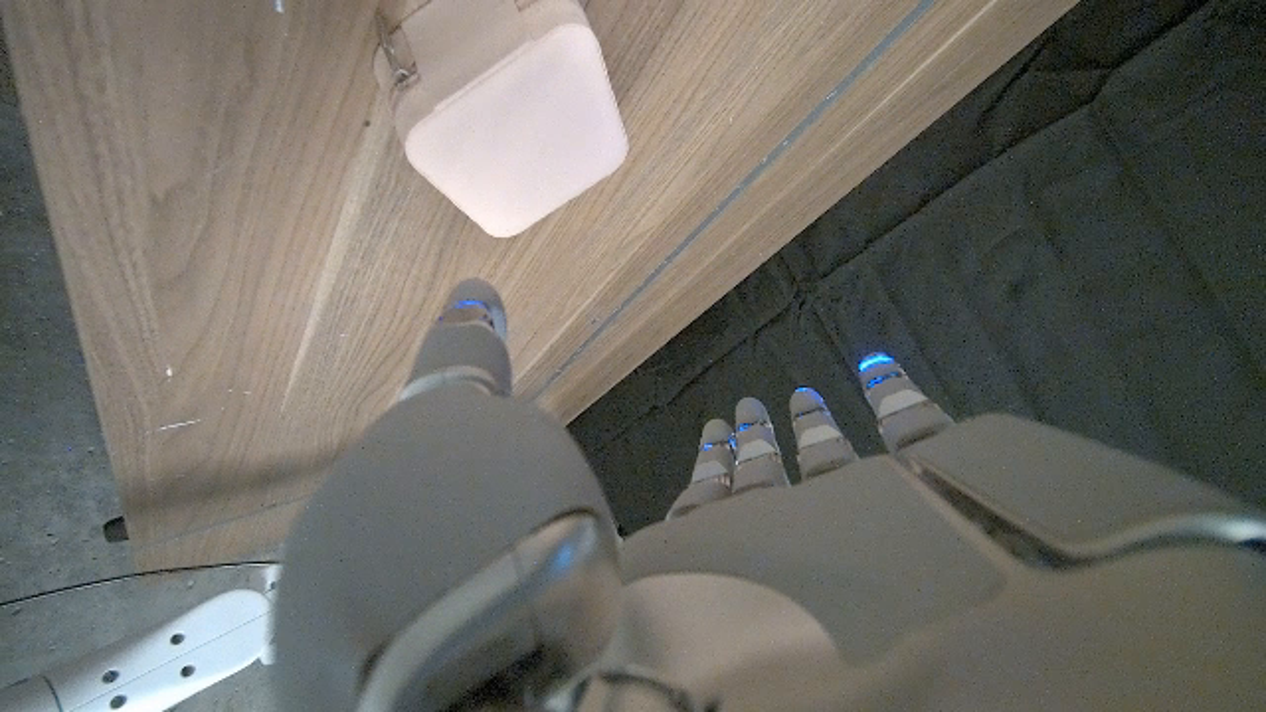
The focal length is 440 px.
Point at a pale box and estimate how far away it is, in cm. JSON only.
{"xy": [511, 121], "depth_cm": 20.4}
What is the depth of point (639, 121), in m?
0.32
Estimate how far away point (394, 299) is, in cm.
35.3
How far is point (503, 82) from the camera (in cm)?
19.1
